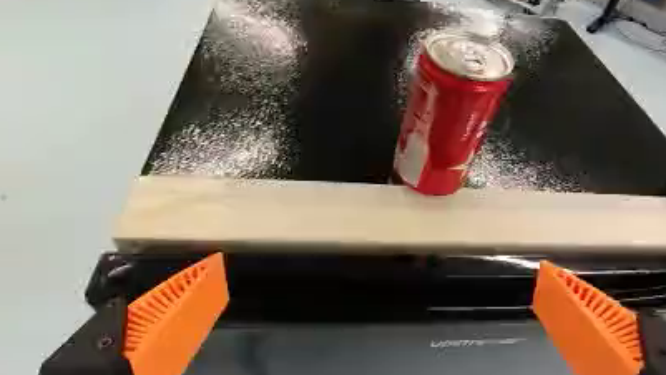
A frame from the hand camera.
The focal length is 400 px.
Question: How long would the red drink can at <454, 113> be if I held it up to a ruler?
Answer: 110 mm

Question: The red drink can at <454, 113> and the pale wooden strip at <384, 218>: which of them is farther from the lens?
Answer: the pale wooden strip

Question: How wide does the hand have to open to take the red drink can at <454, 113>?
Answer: 52 mm

